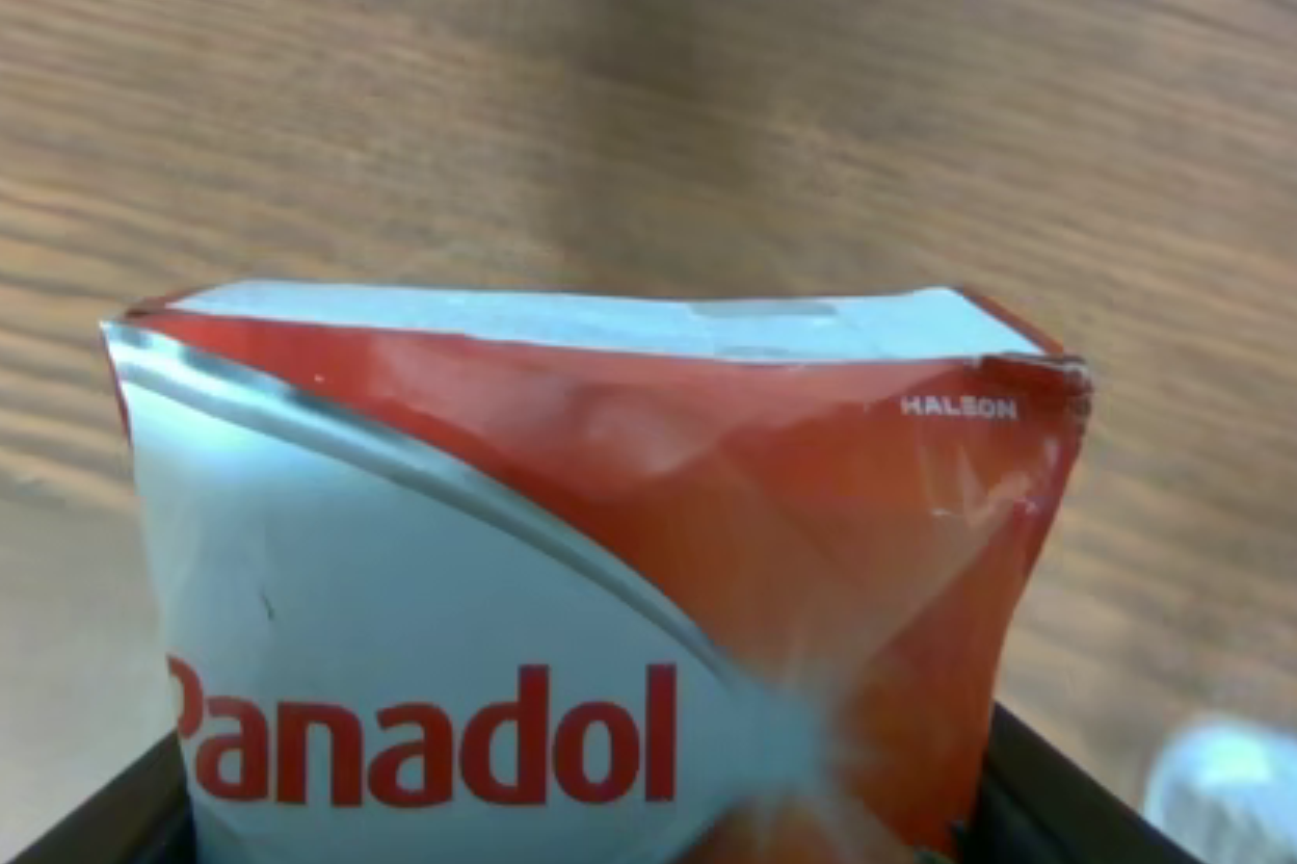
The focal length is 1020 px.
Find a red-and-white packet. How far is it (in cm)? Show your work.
Pixel: (597, 547)
Endpoints: (160, 601), (1014, 601)
Size in pixels = 1014 − 160 = 854 px
Actual size ≈ 6.2 cm
Distance from the camera = focal length × actual size / size in pixels = 1020 × 6.2 / 854 = 7.4 cm
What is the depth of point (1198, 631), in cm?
26.1
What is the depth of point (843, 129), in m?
0.265
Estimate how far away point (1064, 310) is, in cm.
26.3
